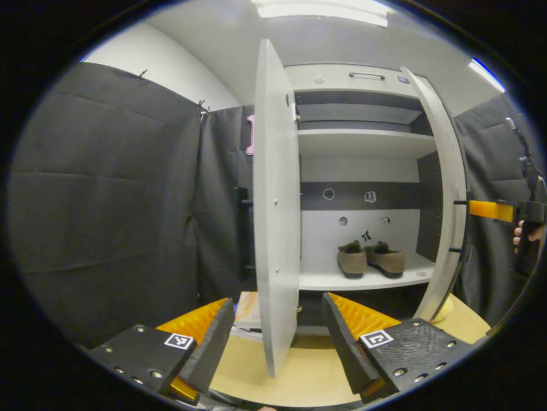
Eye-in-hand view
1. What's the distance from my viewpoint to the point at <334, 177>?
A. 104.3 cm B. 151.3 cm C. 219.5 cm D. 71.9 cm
D
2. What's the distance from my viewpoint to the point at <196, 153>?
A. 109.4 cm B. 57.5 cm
A
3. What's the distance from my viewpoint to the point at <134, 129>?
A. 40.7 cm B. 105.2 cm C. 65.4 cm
C
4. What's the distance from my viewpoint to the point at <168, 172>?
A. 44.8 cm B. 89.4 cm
B
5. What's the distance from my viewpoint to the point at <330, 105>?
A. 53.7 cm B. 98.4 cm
A
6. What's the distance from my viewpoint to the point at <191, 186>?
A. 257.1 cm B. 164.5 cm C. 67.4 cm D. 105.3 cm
D
